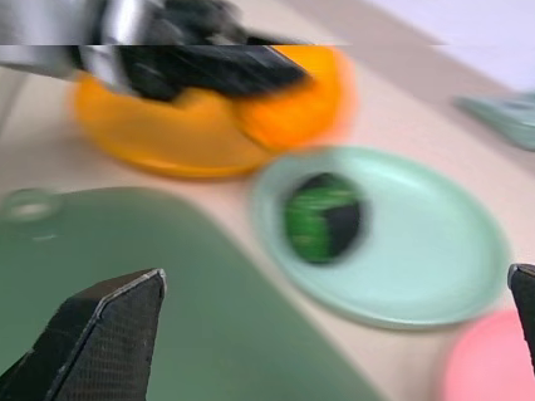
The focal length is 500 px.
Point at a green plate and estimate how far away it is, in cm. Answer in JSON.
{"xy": [427, 264], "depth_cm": 36.5}
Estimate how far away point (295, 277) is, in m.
0.325
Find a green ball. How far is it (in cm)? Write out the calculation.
Location: (324, 210)
Opposite edges: (324, 174), (324, 263)
Size in the image = 263 - 174 = 89 px
Real size ~ 6.0 cm
Distance = focal length * real size / size in the image = 500 * 6.0 / 89 = 33.7 cm
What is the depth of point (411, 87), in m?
0.645
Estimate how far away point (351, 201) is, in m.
0.332
